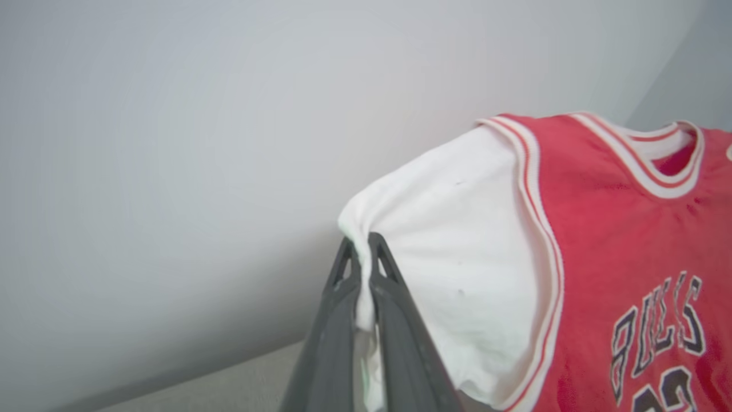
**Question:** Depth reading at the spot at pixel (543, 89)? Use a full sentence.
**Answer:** As far as I can tell, the spot at pixel (543, 89) is 30.8 centimetres from the camera.

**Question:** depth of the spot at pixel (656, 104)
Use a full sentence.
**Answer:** The spot at pixel (656, 104) has a depth from the camera of 42.7 centimetres.

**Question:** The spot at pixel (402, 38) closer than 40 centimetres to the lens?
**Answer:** yes

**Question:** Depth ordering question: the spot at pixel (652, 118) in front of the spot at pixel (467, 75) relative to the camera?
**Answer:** no

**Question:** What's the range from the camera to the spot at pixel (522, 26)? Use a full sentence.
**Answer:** From where the picture was taken, the spot at pixel (522, 26) is about 24.2 centimetres away.

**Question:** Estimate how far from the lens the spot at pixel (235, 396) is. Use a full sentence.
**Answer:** The spot at pixel (235, 396) is at a depth of 24.4 centimetres.

